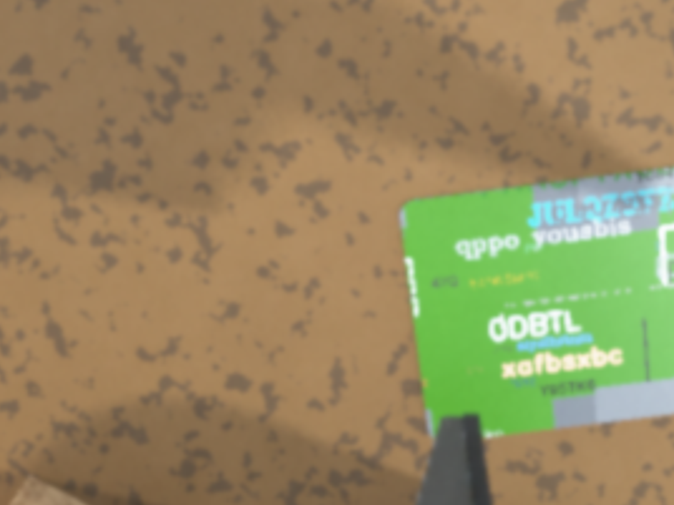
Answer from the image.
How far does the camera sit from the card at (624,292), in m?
0.210
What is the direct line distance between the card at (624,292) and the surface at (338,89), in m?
0.071
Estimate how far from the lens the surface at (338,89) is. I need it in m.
0.199
